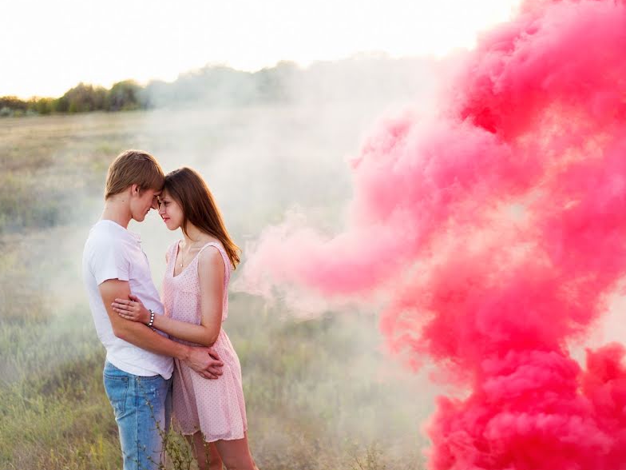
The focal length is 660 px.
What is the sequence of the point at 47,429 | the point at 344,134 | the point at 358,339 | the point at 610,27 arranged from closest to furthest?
1. the point at 610,27
2. the point at 47,429
3. the point at 358,339
4. the point at 344,134

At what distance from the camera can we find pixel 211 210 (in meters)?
3.12

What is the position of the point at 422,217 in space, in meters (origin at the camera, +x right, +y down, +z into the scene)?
(0.53, -0.09, 3.17)

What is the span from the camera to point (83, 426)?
4959 millimetres

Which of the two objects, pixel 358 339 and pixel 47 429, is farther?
pixel 358 339

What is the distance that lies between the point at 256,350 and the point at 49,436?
2.24 metres

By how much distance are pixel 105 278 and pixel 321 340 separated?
4396 mm

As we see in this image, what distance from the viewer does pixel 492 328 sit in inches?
120

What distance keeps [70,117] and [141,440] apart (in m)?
14.2

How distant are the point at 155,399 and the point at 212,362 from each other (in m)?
0.30

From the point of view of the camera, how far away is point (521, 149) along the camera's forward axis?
310 centimetres

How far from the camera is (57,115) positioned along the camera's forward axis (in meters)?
15.5

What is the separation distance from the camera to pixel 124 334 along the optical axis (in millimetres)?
2882

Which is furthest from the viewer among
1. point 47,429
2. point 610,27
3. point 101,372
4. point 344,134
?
point 344,134

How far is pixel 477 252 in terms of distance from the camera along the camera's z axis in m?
3.24

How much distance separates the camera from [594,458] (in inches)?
114

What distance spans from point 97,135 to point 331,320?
9.52 meters

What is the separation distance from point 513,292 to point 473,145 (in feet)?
2.30

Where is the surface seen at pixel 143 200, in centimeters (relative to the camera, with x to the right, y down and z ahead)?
(-77, -16, 300)

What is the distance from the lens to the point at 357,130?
42.9 ft

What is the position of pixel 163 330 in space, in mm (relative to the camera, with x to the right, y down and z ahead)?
(-679, 432, 2989)

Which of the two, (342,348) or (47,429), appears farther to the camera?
(342,348)

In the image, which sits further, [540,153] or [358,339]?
[358,339]
